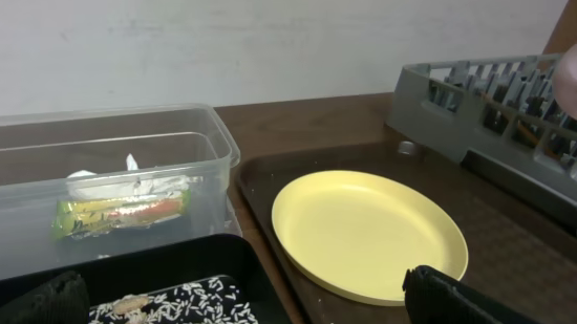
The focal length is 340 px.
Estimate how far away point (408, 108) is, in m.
0.558
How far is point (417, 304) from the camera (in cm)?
8.8
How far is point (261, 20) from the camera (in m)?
0.572
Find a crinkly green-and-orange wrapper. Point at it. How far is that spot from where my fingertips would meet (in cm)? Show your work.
Where the fingertips would meet: at (240, 287), depth ≈ 9.5 cm
Crinkly green-and-orange wrapper: at (92, 217), depth ≈ 25.9 cm
Ahead = object depth - fingertip depth = 25.9 - 9.5 = 16.4 cm
Right of the fingertips ≈ -11.5 cm
Down from the fingertips ≈ 0.5 cm
Distance = √(ahead² + right² + down²) = √(16.4² + (-11.5)² + 0.5²) = 20.0 cm
